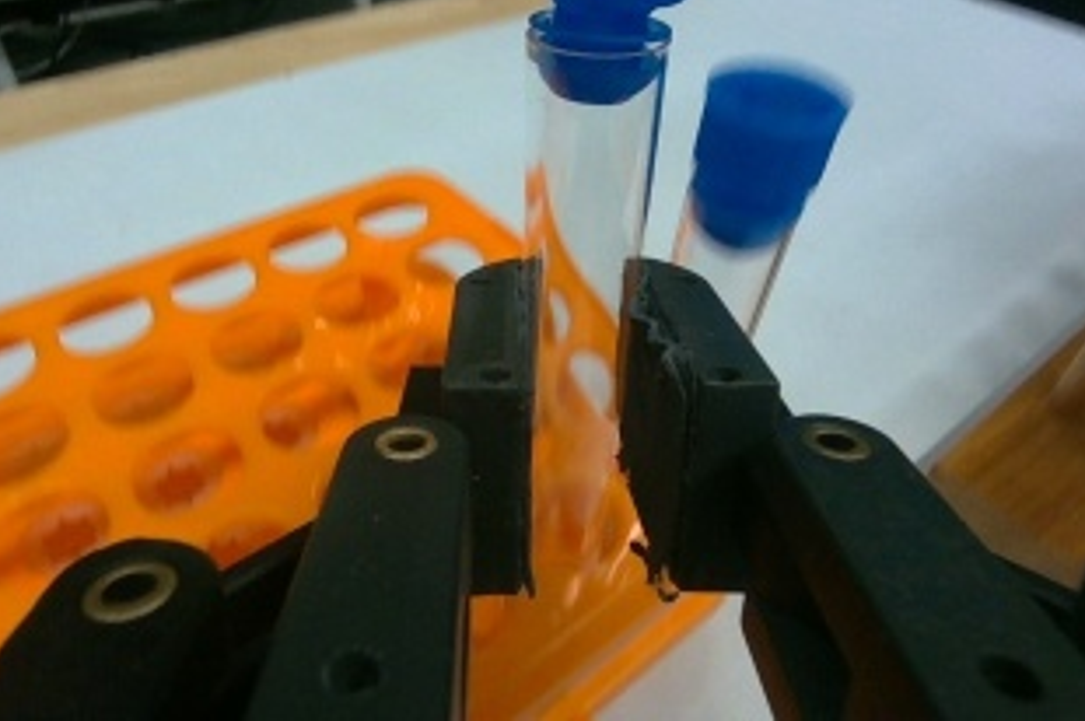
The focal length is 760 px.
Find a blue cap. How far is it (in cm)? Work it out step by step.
Pixel: (775, 110)
Edge pixels: (721, 239), (790, 67)
Apparent size = sqrt((790 - 721)**2 + (239 - 67)**2) = 185 px
Real size ~ 2.2 cm
Depth = focal length * real size / apparent size = 760 * 2.2 / 185 = 9.0 cm
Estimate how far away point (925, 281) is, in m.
0.253
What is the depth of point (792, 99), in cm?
8.8
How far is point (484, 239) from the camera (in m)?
0.180
